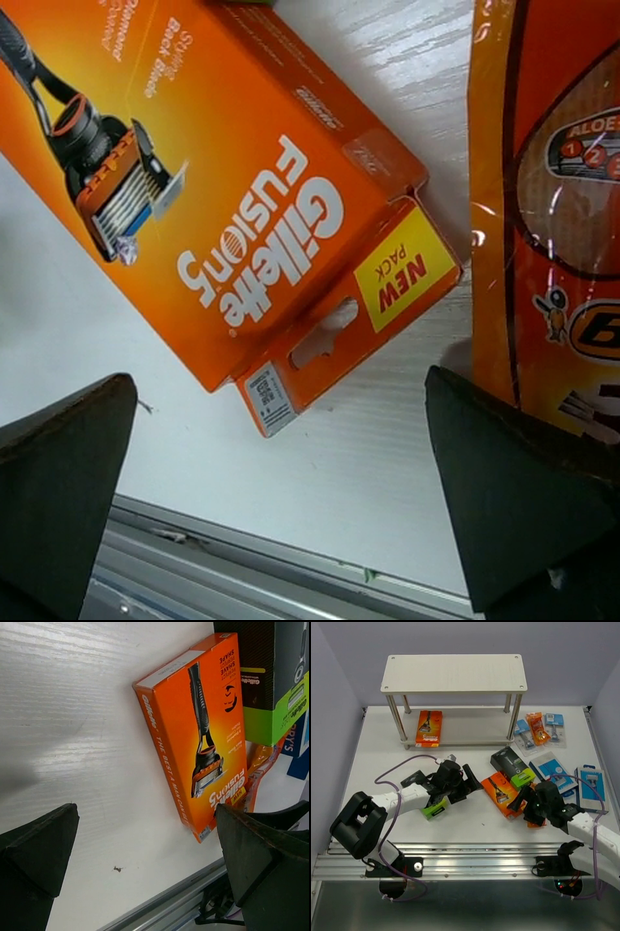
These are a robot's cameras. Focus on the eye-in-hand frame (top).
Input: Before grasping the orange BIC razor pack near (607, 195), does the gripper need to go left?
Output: Nope
